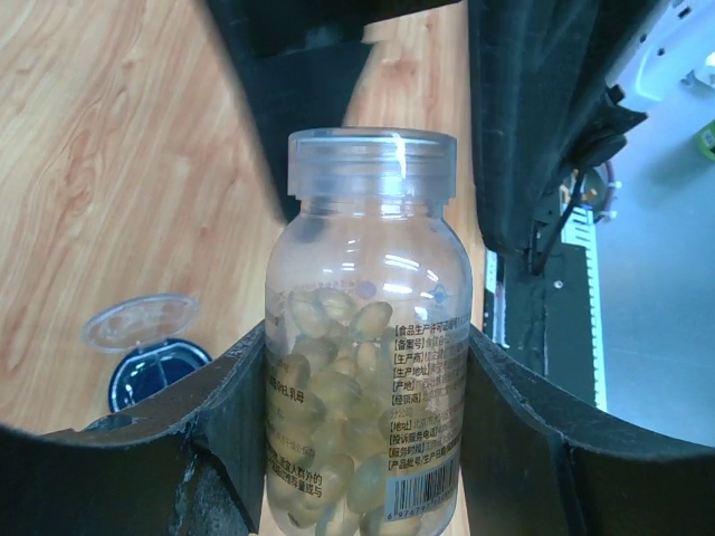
the point at 658,353 distance from viewpoint:
48.4 centimeters
the point at 226,310 distance from viewpoint:
39.1 centimeters
the point at 632,183 distance from viewpoint:
56.8 centimeters
the point at 192,187 distance from viewpoint:
42.4 centimeters
the point at 93,412 distance from viewpoint:
34.1 centimeters
the point at 60,294 distance from viewpoint:
36.4 centimeters
